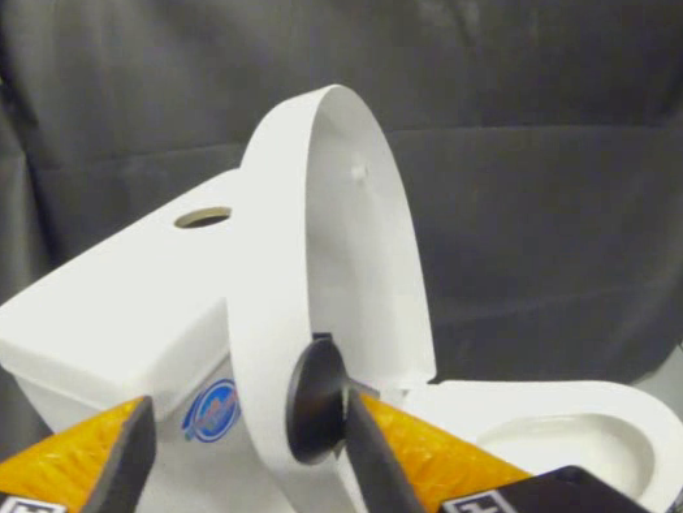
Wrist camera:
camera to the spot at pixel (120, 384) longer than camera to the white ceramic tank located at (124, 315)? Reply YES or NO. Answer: NO
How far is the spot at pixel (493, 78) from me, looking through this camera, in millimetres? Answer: 571 millimetres
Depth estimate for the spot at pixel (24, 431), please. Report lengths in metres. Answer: 0.347 metres
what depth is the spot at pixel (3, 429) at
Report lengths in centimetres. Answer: 32.8 centimetres
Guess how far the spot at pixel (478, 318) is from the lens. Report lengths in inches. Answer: 30.1 inches
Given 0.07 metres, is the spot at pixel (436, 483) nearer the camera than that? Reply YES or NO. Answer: NO
